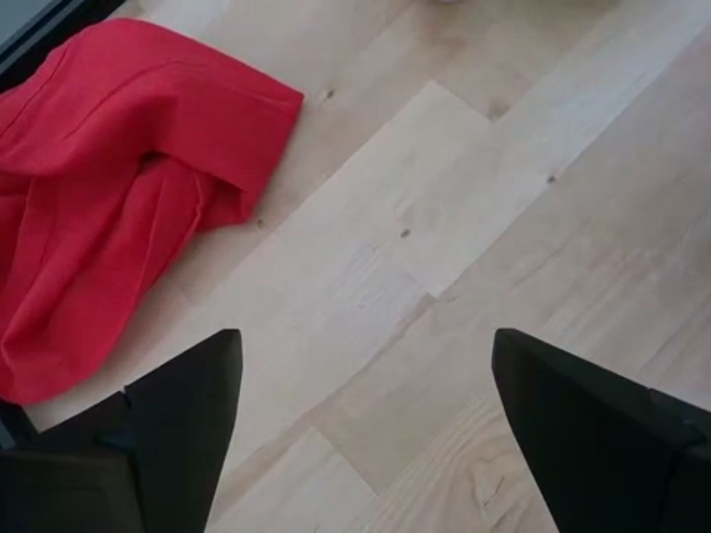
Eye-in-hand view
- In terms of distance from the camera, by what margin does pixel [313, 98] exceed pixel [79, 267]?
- 4.0 cm
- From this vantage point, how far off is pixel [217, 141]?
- 25.3 cm
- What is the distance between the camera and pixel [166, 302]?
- 27.2 cm
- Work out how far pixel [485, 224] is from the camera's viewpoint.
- 26.6 cm
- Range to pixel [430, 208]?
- 27.1 cm
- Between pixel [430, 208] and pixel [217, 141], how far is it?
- 12.2 cm
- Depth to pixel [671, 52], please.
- 28.2 cm
